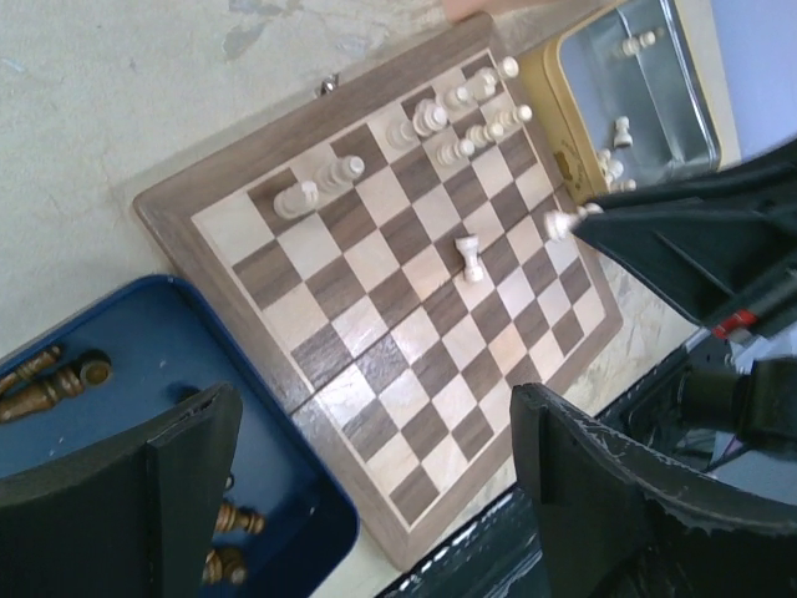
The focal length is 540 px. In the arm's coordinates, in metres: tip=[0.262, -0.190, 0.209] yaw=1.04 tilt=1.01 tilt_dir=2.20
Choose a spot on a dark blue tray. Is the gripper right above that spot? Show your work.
Dark blue tray: at (155, 324)
Spot straight below the gripper: (233, 366)
Error right in the image: about -0.035 m
Error up in the image: about 0.021 m
Image right, in the arm's axes = (cos(yaw), sin(yaw)) = (cos(1.04), sin(1.04)) = (0.506, 0.862)
Image up, in the arm's axes = (-sin(yaw), cos(yaw)) = (-0.862, 0.506)
Move = error right * image right + error up * image up = -0.035 * (0.506, 0.862) + 0.021 * (-0.862, 0.506) = (-0.036, -0.020) m
Target = tip + move = (0.262, -0.190) + (-0.036, -0.020) = (0.226, -0.210) m
Distance to move = sqrt((-0.036)^2 + (-0.020)^2) = 0.041 m
Lined up (within 0.02 m)? 0.041 >= 0.02, so no
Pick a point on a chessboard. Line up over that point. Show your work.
Chessboard: at (392, 348)
Spot straight below the gripper: (233, 366)
Error right in the image: about 0.105 m
Error up in the image: about 0.008 m
Image right, in the arm's axes = (cos(yaw), sin(yaw)) = (cos(1.04), sin(1.04)) = (0.506, 0.862)
Image up, in the arm's axes = (-sin(yaw), cos(yaw)) = (-0.862, 0.506)
Move = error right * image right + error up * image up = 0.105 * (0.506, 0.862) + 0.008 * (-0.862, 0.506) = (0.046, 0.095) m
Target = tip + move = (0.262, -0.190) + (0.046, 0.095) = (0.308, -0.095) m
Distance to move = sqrt(0.046^2 + 0.095^2) = 0.106 m
Lined up already (within 0.02 m)? 0.106 >= 0.02, so no
